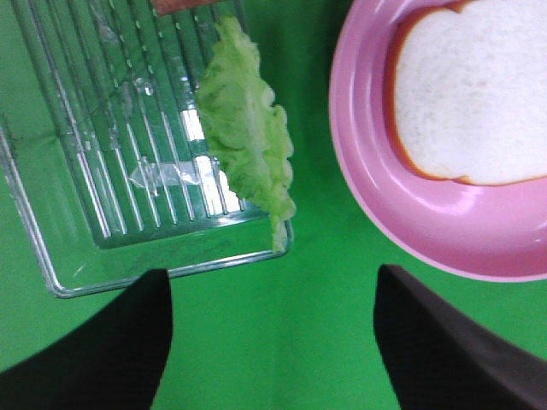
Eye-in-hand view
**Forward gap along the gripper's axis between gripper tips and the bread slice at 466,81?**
127 millimetres

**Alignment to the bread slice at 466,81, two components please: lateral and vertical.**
right: 105 millimetres / up: 44 millimetres

